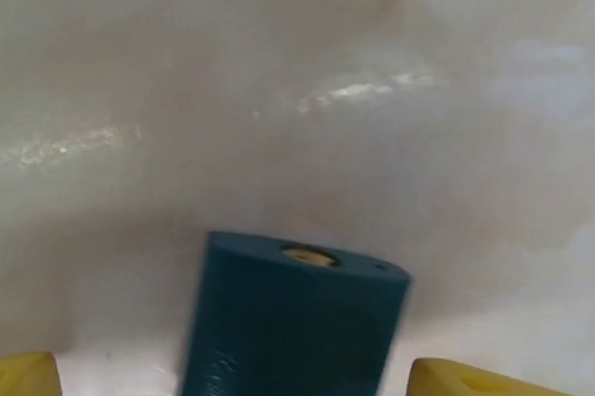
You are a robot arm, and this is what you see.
What is the projected distance from the fingertips to the small brass keyhole located at [305, 256] along the approach direction in centimetres?
=> Around 1.0 cm to go.
Find the gripper displacement, left-right and up-down in the camera view, that aligns it with the dark teal padlock located at [294, 348]. Report lengths in centimetres.
=> About 1.0 cm right and 0.8 cm up.
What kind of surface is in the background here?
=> A pale, shiny, mottled surface
Does the small brass keyhole located at [305, 256] lie on the left-hand or right-hand side of the gripper?
=> Confirmed: right.
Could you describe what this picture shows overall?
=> A dark teal, block-like object with a round brass-coloured inset in its end sits on a pale, glossy surface. Two yellow gripper fingers reach in from the bottom corners, one on either side of it. The picture is a little blurry, with some bright reflections on the surface.
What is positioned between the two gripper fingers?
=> A dark teal block-like object
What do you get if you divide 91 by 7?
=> 13
